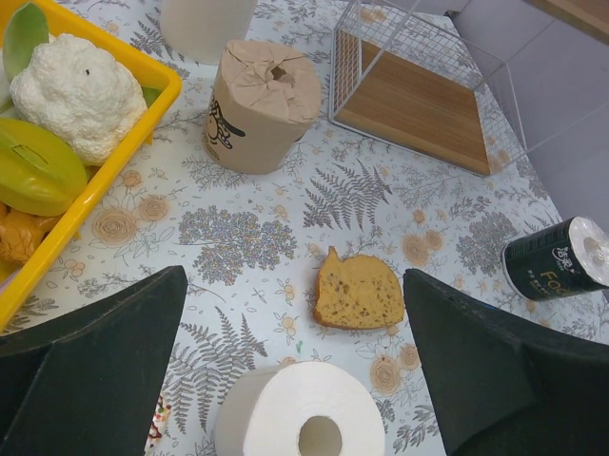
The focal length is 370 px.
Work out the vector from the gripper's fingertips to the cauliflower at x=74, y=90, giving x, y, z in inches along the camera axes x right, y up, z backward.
(-7.2, 5.3, -6.1)
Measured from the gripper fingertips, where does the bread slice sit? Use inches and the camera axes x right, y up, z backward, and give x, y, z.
(2.7, -1.7, -10.4)
